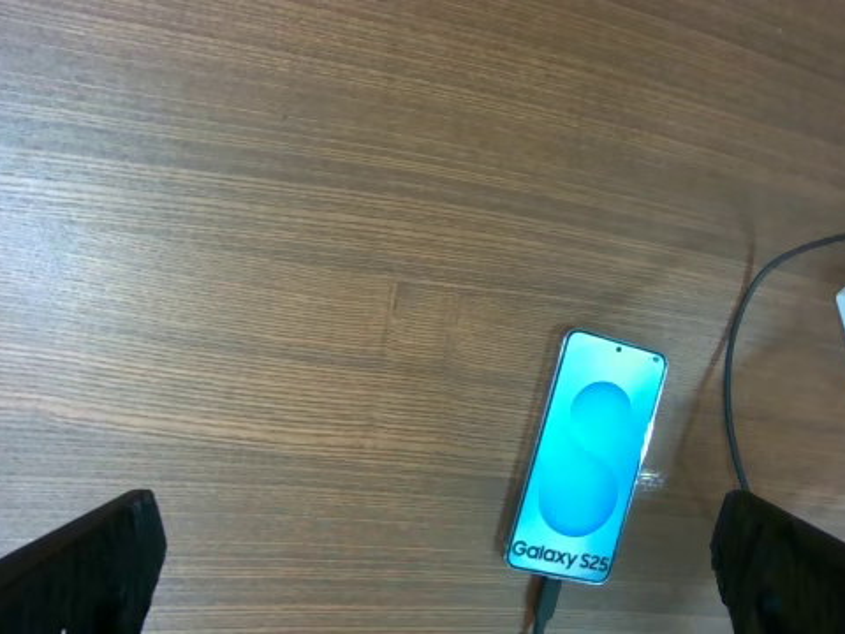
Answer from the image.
the phone end-to-end length	144 mm
